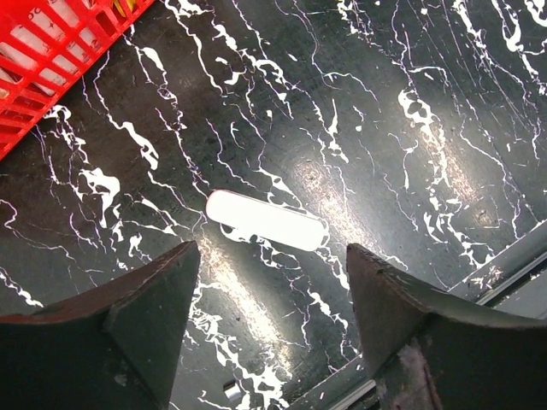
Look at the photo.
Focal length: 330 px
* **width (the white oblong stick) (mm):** 28
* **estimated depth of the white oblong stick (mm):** 282
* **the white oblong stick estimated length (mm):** 105
